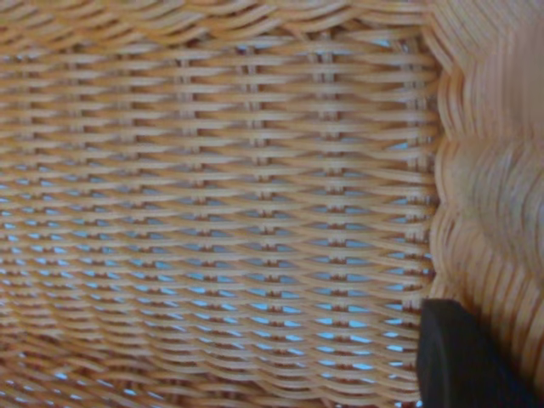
camera-to-spot at pixel <476, 388> distance (m)	0.09
the spot at pixel <494, 385> distance from viewpoint (m)	0.09
camera-to-spot at pixel <445, 357> distance (m)	0.10
camera-to-spot at pixel <461, 365> distance (m)	0.09
